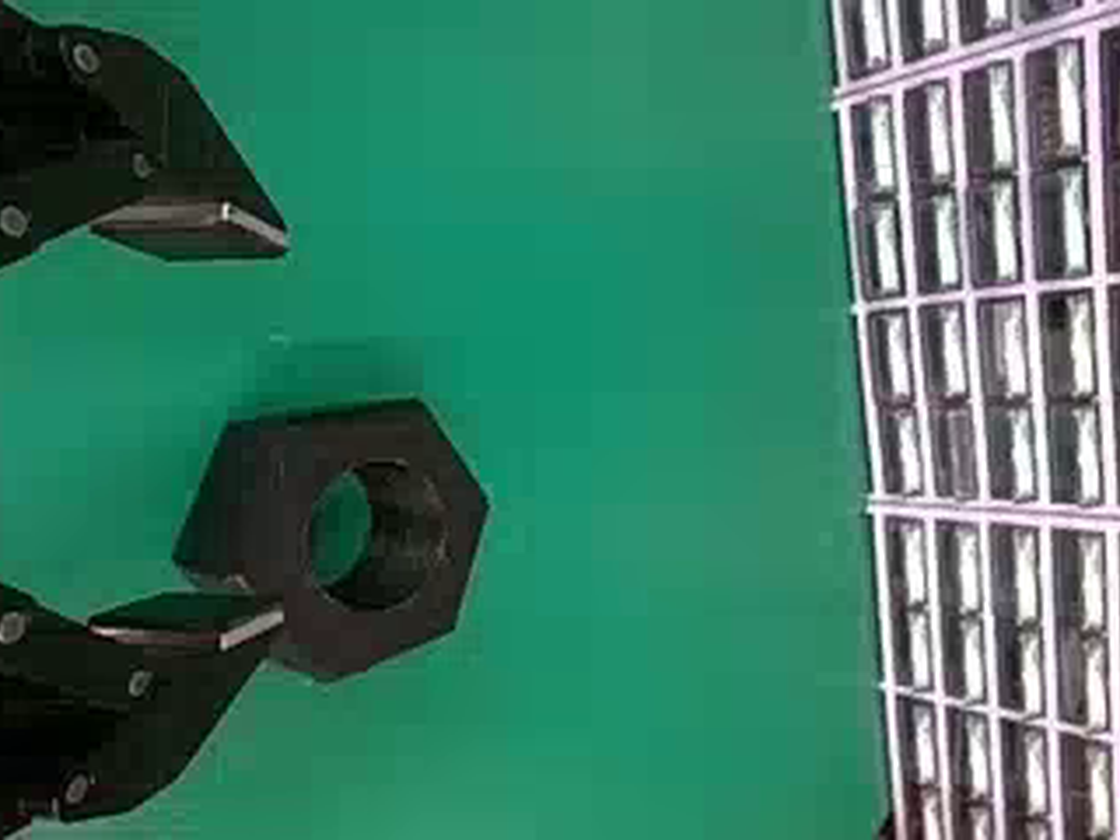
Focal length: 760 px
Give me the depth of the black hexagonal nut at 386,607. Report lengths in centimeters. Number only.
25.7
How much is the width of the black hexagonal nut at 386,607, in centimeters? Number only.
9.9
